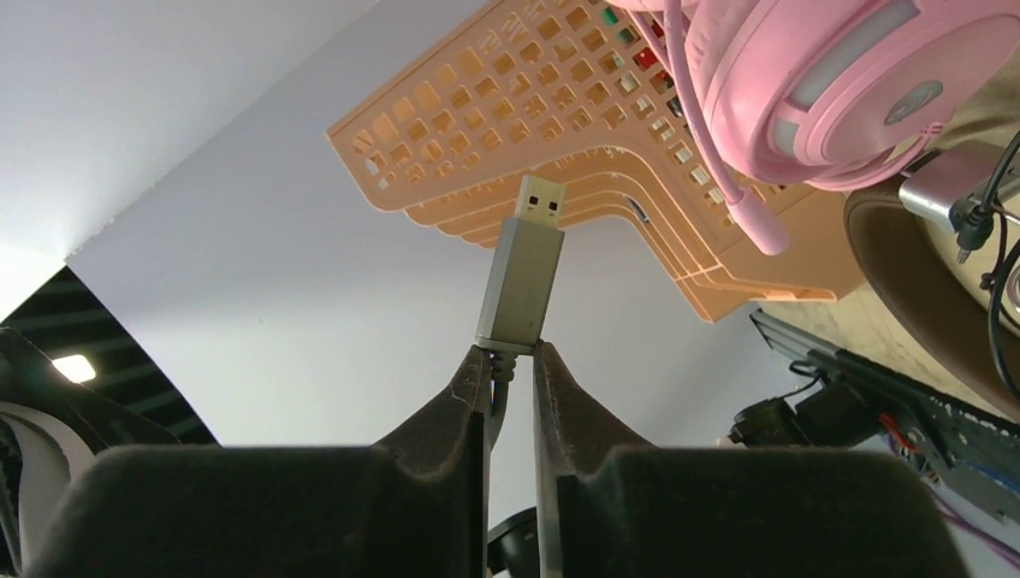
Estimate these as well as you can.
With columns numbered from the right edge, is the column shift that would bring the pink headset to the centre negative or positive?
Positive.
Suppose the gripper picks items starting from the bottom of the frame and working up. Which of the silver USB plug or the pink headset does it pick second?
The pink headset.
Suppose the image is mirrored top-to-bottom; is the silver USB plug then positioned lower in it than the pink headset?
No.
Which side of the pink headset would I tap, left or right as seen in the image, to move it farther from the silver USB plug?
Left.
